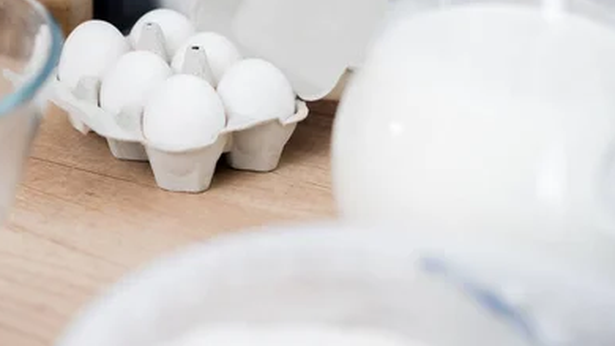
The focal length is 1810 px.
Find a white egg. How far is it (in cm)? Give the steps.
Position in the image: (183, 114)
Edges: (142, 124), (223, 105)
Apparent size = √((223 - 142)² + (124 - 105)²) = 83 px
True size ≈ 5.1 cm
Distance = focal length · true size / apparent size = 1810 · 5.1 / 83 = 111.2 cm
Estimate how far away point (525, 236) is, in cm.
92.3
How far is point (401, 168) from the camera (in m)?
0.950
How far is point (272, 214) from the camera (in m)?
1.113
